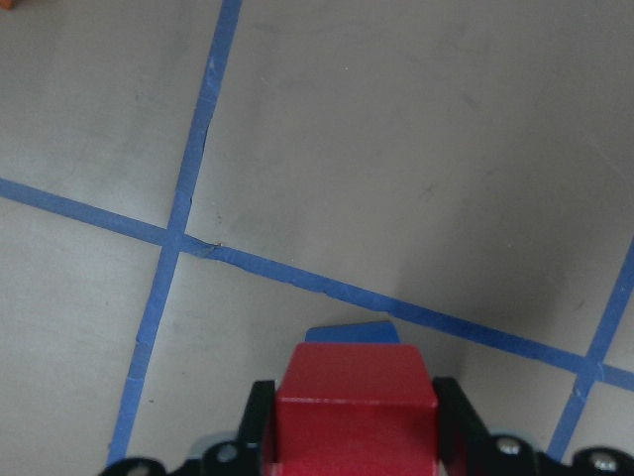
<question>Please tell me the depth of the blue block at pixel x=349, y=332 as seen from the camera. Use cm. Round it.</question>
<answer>About 24 cm</answer>
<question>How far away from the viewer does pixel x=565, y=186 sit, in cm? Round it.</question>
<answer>About 24 cm</answer>
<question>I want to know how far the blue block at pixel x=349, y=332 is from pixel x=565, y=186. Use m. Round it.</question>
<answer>About 0.13 m</answer>
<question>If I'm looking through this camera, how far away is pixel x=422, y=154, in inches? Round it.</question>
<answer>About 9 in</answer>
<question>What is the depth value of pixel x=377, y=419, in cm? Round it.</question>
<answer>About 14 cm</answer>
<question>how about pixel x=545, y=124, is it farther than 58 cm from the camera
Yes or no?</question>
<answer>No</answer>
